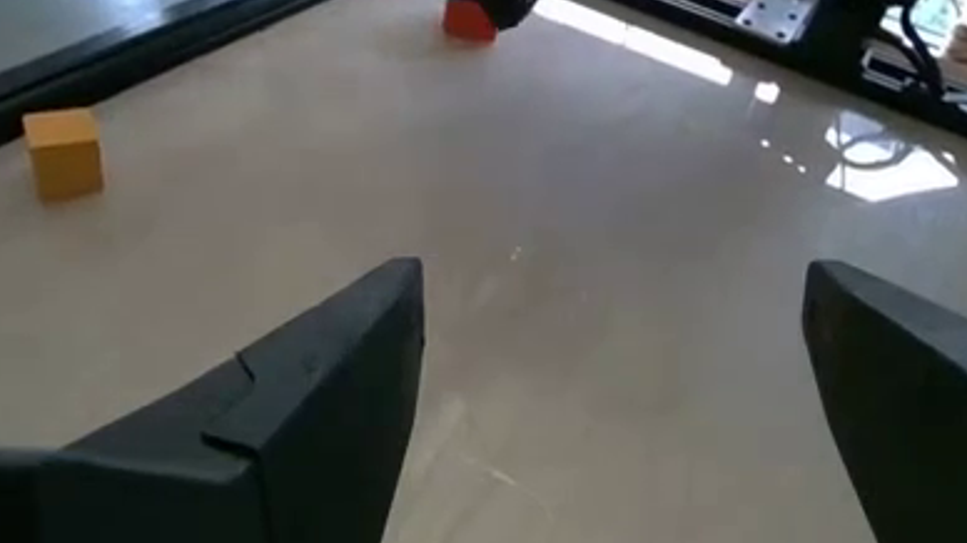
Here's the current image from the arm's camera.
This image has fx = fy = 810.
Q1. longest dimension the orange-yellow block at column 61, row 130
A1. ~41 millimeters

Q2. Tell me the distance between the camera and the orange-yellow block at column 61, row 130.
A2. ~386 millimeters

